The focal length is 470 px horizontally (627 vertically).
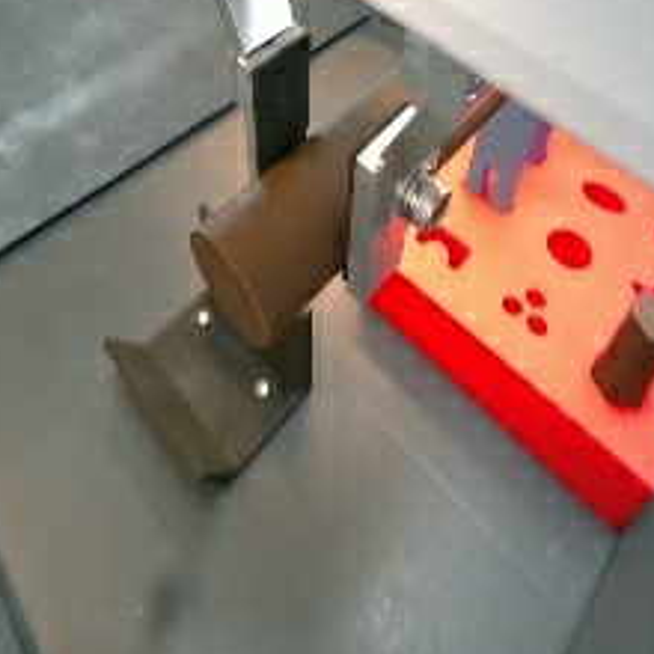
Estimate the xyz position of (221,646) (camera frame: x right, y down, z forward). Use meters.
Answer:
(-0.065, 0.147, 0.282)

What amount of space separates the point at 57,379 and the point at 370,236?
13.55 inches

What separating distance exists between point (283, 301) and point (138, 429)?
0.271 meters

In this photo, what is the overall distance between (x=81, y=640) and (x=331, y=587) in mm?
157

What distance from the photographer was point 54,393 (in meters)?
0.360

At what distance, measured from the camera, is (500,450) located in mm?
351

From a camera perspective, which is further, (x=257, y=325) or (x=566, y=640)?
(x=566, y=640)

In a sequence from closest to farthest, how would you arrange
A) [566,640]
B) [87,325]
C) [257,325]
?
[257,325] → [566,640] → [87,325]

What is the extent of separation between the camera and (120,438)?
34.4 centimetres

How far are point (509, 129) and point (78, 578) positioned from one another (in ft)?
1.287

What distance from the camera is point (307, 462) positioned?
342 mm

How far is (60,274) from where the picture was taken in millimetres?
419

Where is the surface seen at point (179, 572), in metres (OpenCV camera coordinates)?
(-0.097, 0.121, 0.301)

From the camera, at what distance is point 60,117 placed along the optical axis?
452 mm

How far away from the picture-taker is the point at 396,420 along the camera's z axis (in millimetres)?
360

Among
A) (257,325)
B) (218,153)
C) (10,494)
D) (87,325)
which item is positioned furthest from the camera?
(218,153)

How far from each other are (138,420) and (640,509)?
0.355 metres

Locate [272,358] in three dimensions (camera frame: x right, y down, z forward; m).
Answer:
(-0.045, 0.019, 0.375)

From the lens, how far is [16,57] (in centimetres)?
43.3

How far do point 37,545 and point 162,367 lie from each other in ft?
0.410

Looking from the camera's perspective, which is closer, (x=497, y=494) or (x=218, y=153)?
(x=497, y=494)

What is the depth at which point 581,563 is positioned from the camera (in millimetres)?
315

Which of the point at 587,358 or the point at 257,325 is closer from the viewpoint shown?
the point at 257,325
